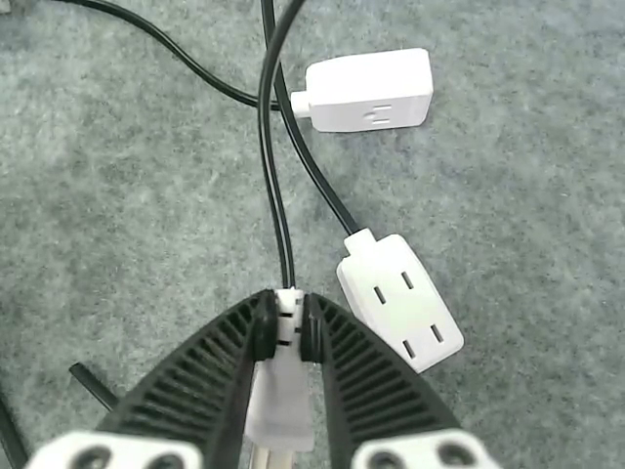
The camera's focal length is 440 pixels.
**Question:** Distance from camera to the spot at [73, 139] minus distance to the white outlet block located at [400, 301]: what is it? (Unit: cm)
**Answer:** 2.7 cm

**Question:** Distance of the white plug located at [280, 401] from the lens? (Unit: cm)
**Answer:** 12.7 cm

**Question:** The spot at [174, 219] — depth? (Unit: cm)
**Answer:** 18.7 cm

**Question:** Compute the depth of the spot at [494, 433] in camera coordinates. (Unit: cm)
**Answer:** 17.2 cm

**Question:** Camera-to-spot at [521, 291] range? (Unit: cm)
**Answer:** 18.6 cm

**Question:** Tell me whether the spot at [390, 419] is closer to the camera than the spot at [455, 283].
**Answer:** Yes

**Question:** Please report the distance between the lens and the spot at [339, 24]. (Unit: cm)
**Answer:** 21.3 cm

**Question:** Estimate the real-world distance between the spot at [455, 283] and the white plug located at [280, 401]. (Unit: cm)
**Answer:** 9.4 cm

